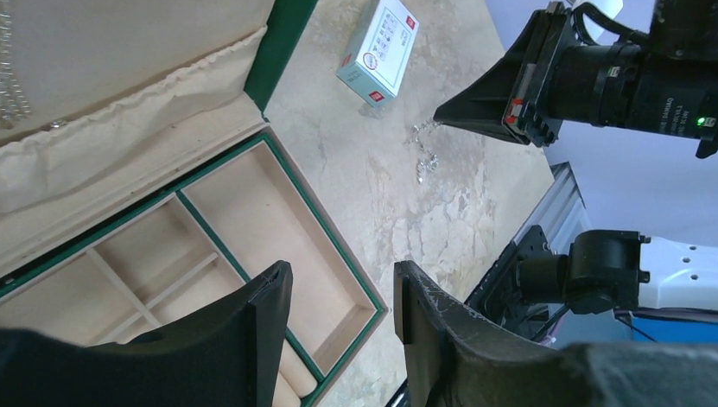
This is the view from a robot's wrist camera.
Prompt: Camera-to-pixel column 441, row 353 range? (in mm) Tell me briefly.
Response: Maybe 72 mm.

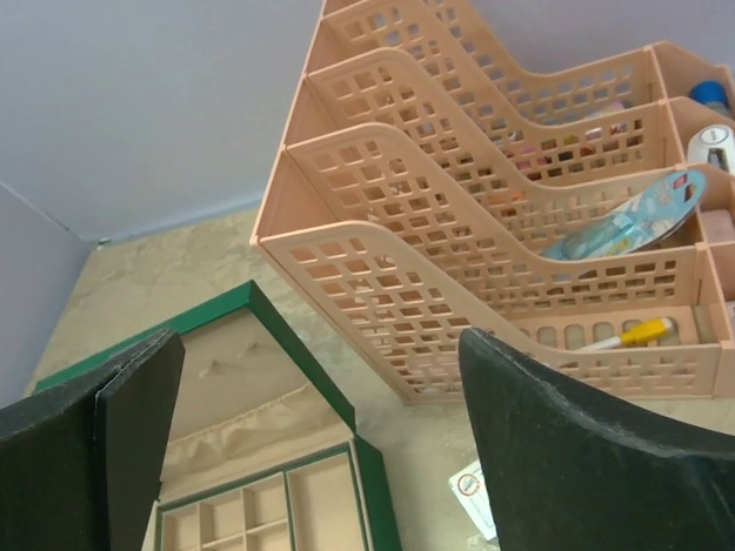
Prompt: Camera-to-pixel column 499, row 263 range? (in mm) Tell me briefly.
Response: Maybe 426 mm.

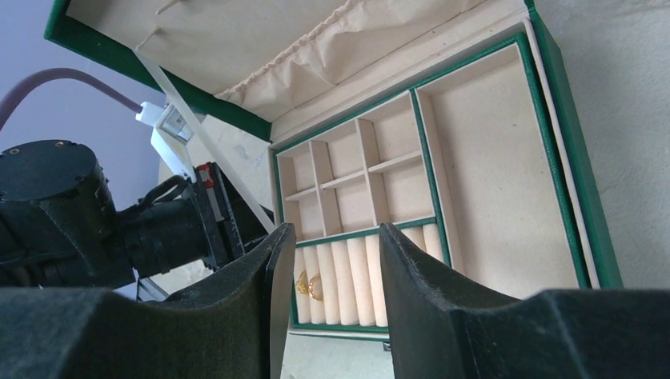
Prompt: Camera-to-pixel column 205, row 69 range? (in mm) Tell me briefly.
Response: Maybe 263 mm.

